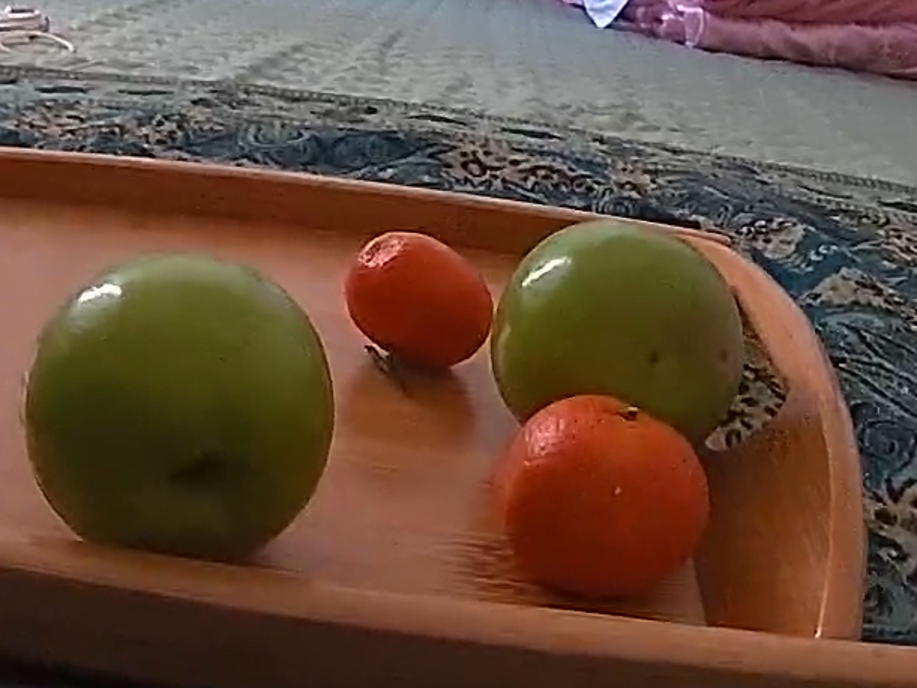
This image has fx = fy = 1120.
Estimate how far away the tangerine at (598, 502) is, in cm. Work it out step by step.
Actual span ≈ 4.0 cm
Opposite edges: (503, 460), (696, 547)
Span in the image = √((696 − 503)² + (547 − 460)²) = 212 px
Distance from the camera = focal length × actual span / span in the image = 1120 × 4.0 / 212 = 21.1 cm
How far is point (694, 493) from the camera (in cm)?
20.1
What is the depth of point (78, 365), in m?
0.186
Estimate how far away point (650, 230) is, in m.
0.245
